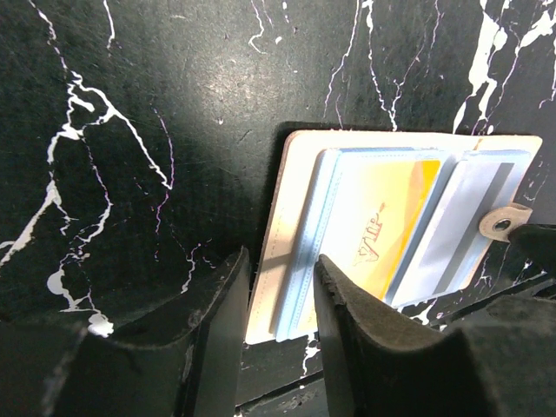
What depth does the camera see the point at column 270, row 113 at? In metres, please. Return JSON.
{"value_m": 0.12}
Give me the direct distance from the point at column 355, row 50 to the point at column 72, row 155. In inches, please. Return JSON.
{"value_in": 4}
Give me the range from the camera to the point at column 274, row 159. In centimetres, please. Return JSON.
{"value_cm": 13}
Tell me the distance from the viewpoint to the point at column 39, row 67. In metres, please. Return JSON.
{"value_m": 0.09}
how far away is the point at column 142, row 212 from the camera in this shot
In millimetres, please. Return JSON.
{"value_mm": 121}
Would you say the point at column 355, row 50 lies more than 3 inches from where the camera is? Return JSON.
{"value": true}
